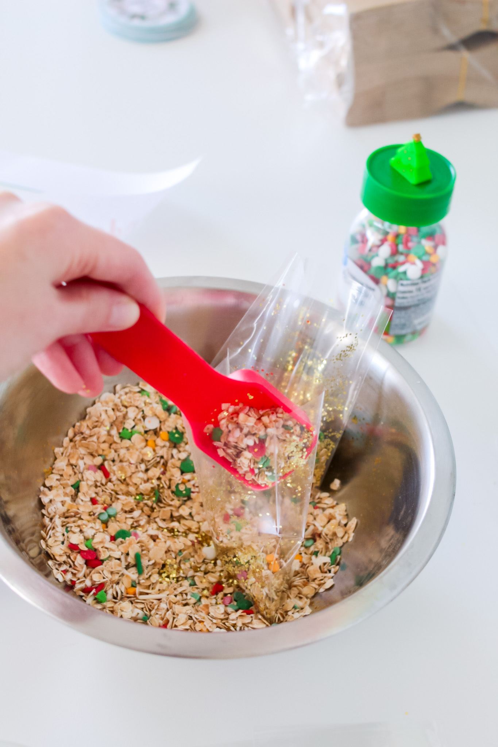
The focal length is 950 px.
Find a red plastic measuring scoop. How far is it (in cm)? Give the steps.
Pixel: (192, 381)
Edge pixels: (100, 332), (308, 453)
Size in pixels = sqrt((308 - 100)**2 + (453 - 332)**2) = 241 px
Real size ~ 12.0 cm
Depth = focal length * real size / size in pixels = 950 * 12.0 / 241 = 47.3 cm
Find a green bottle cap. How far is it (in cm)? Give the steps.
Pixel: (407, 184)
Edge pixels: (363, 178), (452, 190)
Size in pixels = sqrt((452 - 363)**2 + (190 - 178)**2) = 90 px
Real size ~ 4.8 cm
Depth = focal length * real size / size in pixels = 950 * 4.8 / 90 = 50.7 cm
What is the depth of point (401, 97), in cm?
74.3
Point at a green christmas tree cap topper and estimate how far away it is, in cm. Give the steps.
Pixel: (412, 161)
Edge pixels: (407, 143), (419, 184)
Size in pixels = sqrt((419 - 407)**2 + (184 - 143)**2) = 43 px
Real size ~ 2.3 cm
Depth = focal length * real size / size in pixels = 950 * 2.3 / 43 = 50.8 cm
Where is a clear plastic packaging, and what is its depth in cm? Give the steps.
Pixel: (304, 379)
Edge pixels: (238, 606), (301, 262)
Size in pixels = sqrt((301 - 238)**2 + (606 - 262)**2) = 350 px
Real size ~ 18.8 cm
Depth = focal length * real size / size in pixels = 950 * 18.8 / 350 = 51.0 cm
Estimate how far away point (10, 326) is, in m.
0.39
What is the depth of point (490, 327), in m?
0.61
